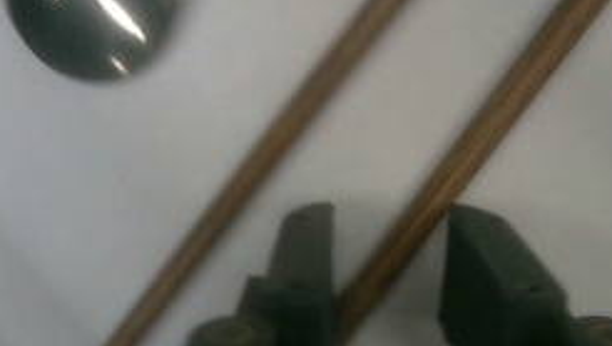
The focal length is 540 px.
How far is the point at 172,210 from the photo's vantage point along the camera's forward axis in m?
0.113

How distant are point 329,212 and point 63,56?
0.062 metres

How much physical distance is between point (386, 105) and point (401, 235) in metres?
0.027

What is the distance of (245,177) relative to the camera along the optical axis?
0.112 m

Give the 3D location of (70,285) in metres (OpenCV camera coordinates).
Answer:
(-0.049, 0.024, 0.115)

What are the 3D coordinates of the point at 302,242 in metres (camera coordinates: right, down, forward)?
(0.000, 0.011, 0.081)

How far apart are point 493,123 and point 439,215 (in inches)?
0.85

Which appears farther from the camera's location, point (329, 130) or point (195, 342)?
point (329, 130)

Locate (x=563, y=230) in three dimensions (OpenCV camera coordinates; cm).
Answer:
(5.3, 1.2, 10.7)

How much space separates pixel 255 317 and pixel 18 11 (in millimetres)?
84

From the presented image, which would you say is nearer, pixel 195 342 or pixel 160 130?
pixel 195 342

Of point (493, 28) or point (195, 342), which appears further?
point (493, 28)

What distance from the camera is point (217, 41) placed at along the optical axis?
4.44 inches

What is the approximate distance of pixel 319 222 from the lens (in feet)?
0.306

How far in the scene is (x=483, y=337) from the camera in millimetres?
73

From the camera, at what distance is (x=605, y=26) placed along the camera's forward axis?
10.7cm

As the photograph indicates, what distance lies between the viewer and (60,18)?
114 mm

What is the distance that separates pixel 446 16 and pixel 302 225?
0.178 ft

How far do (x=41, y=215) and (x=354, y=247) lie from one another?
0.066 metres

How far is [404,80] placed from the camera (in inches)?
4.32

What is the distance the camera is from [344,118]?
0.111m
